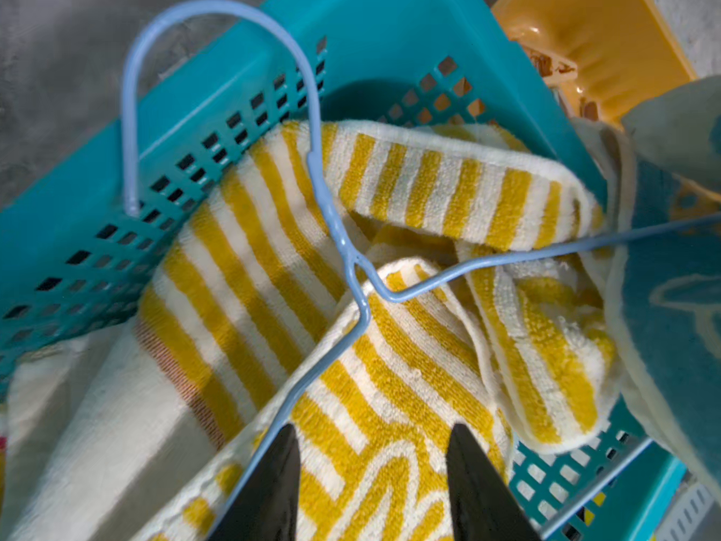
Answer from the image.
left or right from the fingertips to the striped towel located at (255, 267): left
remaining stroke from the gripper tips to the striped towel located at (255, 267) (meters): 0.07
